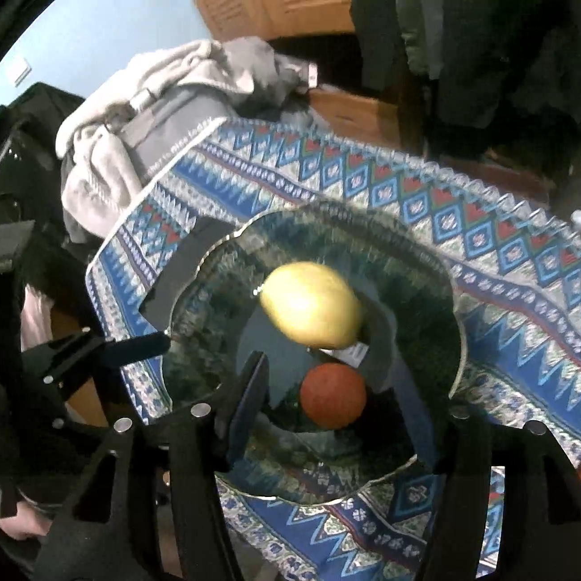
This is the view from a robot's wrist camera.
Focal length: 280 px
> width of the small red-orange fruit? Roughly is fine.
About 5 cm.
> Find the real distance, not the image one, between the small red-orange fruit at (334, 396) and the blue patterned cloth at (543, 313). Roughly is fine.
About 17 cm.
